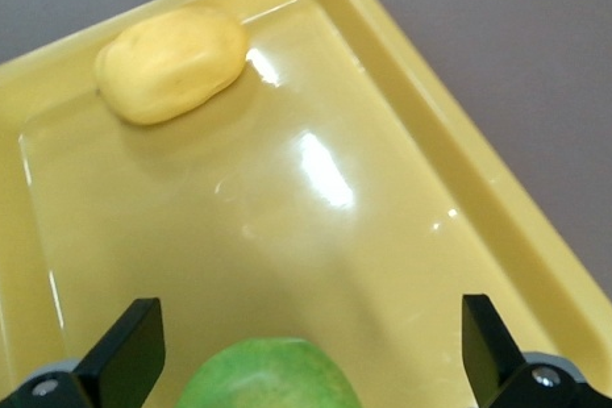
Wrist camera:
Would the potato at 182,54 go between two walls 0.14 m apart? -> Yes.
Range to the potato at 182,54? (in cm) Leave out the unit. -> 28.8
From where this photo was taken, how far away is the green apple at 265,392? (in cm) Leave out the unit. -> 18.2
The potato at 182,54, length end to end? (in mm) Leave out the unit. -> 90
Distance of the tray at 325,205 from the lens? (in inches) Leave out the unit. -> 11.3
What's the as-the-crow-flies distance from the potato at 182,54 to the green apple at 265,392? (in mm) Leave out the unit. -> 185
